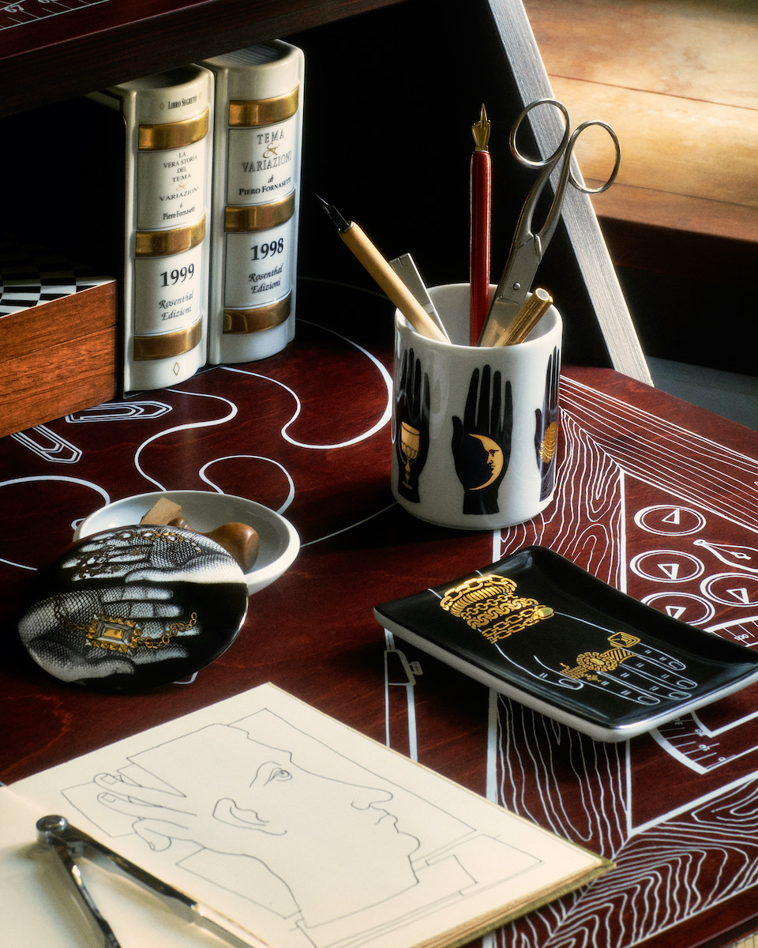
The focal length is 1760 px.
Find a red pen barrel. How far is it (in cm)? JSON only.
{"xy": [478, 242], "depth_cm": 90.5}
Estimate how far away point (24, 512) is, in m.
0.899
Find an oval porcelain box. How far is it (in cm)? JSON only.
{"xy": [134, 608], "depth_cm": 77.3}
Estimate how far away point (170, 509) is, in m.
0.861
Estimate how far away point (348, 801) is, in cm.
71.2
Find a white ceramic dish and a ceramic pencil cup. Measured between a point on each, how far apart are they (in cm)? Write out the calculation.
White ceramic dish: pixel (208, 521), depth ≈ 88.3 cm
Ceramic pencil cup: pixel (474, 420), depth ≈ 87.4 cm
Gap across the image ≈ 14.2 cm
Depth gap = 88.3 - 87.4 = 0.9 cm
Straight-line distance = √(gap across the image² + depth gap²) = √(14.2² + 0.9²) = 14.2 cm
